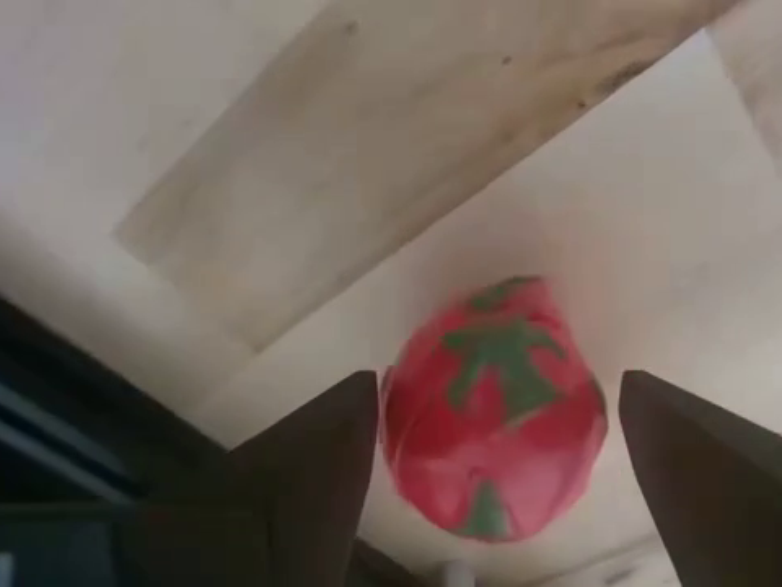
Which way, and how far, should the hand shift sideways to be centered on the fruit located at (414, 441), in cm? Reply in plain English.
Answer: I need to move sideways to line up with the fruit located at (414, 441), and the move is 1.8 cm to the left.
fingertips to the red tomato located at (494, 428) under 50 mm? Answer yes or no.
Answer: yes
